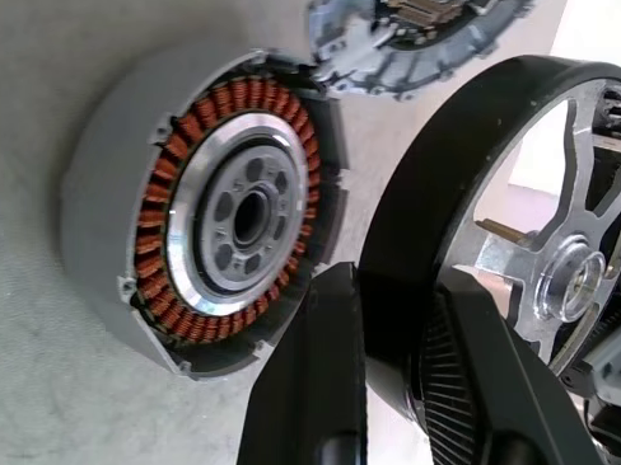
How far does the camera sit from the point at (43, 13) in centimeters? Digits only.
12.4
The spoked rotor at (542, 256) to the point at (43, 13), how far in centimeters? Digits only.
13.4
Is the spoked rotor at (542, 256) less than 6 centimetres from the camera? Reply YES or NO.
NO.
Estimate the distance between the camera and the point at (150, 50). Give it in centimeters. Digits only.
14.7
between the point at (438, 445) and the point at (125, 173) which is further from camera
point at (125, 173)
